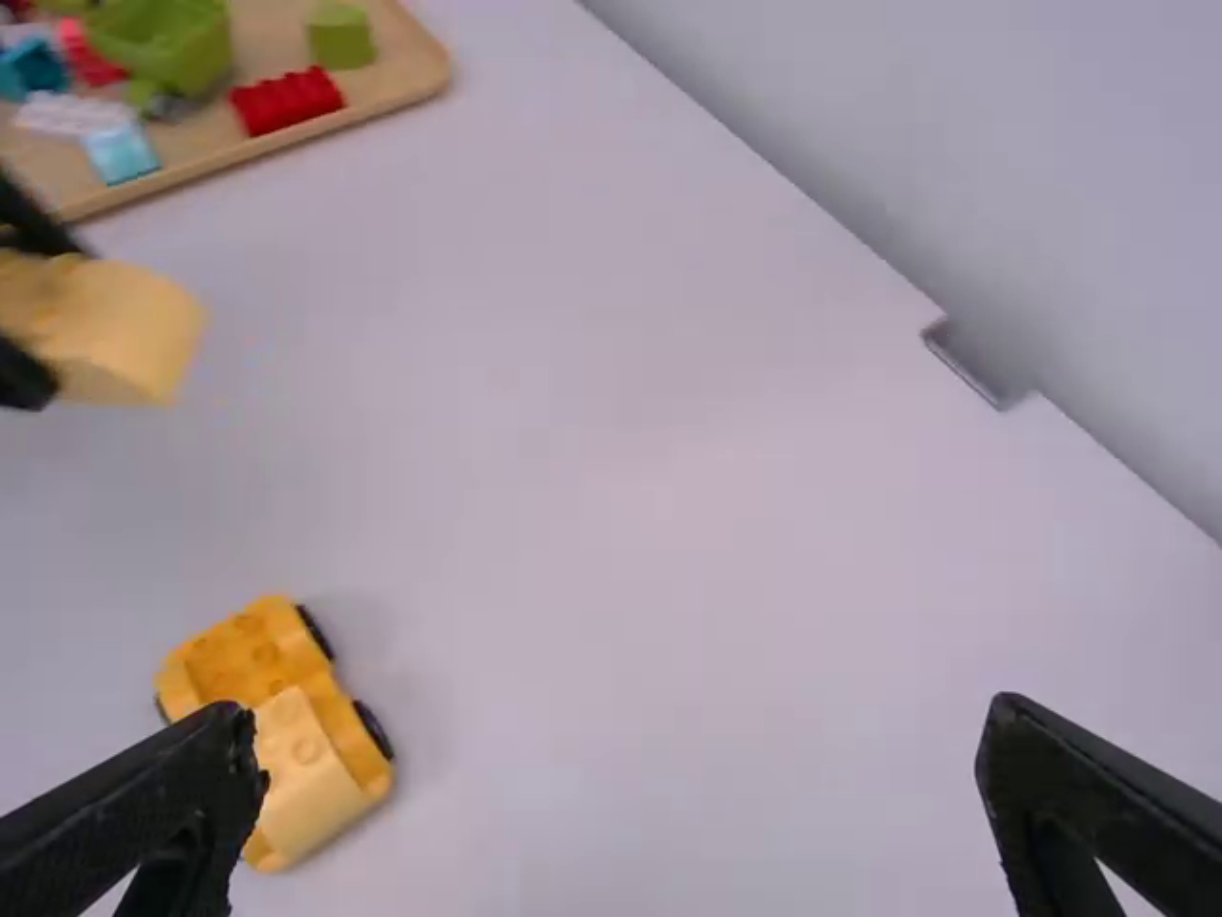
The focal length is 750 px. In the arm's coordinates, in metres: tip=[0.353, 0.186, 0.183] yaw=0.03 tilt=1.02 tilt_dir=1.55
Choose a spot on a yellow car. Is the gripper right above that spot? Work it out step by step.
Yellow car: at (325, 749)
Where the gripper would land: (573, 869)
Offset right in the image ≈ -0.088 m
Offset up in the image ≈ 0.035 m
Image right, in the arm's axes = (cos(yaw), sin(yaw)) = (cos(0.03), sin(0.03)) = (1.000, 0.030)
Image up, in the arm's axes = (-sin(yaw), cos(yaw)) = (-0.030, 1.000)
Move = offset right × image right + offset up × image up = -0.088 × (1.000, 0.030) + 0.035 × (-0.030, 1.000) = (-0.089, 0.032) m
Target = tip + move = (0.353, 0.186) + (-0.089, 0.032) = (0.264, 0.218) m
Distance to move = √((-0.089)² + 0.032²) = 0.095 m
Lined up (within 0.02 m)? 0.095 ≥ 0.02, so no
